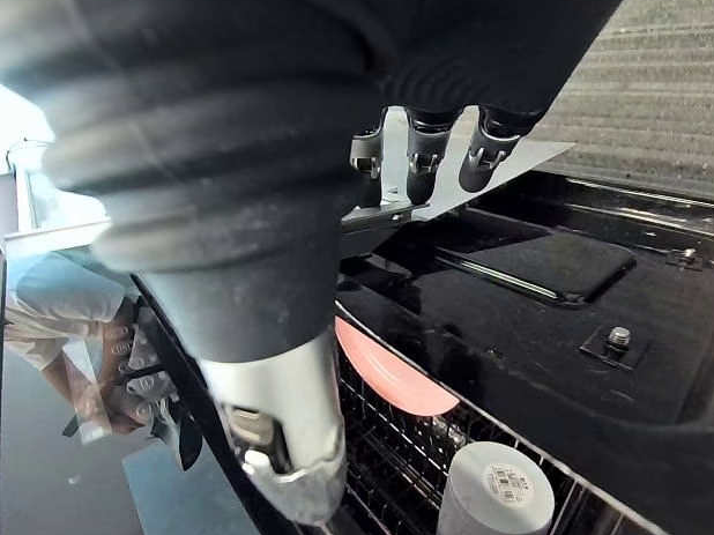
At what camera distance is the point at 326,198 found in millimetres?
63

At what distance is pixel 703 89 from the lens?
1.469 ft

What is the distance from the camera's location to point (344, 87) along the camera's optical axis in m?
0.06

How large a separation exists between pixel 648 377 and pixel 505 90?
0.12 metres

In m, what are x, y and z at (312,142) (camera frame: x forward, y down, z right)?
(0.056, -0.020, -0.007)

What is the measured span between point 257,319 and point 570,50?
8.1cm

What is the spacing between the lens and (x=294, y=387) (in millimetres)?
74

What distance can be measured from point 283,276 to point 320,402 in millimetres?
33

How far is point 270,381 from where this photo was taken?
0.07m

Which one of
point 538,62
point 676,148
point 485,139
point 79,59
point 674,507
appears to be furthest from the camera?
point 676,148

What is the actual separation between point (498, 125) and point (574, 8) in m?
0.08

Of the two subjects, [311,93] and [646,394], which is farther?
[646,394]

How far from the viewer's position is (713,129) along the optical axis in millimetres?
454

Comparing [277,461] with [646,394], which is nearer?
[277,461]

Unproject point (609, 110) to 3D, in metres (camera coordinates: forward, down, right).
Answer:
(0.523, -0.230, 0.369)

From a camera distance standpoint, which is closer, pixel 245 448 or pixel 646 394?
pixel 245 448

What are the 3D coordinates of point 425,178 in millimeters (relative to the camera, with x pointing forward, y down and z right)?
(194, -49, 38)

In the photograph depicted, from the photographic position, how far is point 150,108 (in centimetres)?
4.6

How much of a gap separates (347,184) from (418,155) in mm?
124

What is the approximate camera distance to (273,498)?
80 millimetres

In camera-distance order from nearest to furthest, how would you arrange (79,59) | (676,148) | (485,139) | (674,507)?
(79,59)
(674,507)
(485,139)
(676,148)

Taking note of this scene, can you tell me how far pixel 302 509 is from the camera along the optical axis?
82 mm

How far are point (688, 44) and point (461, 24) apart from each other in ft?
1.98
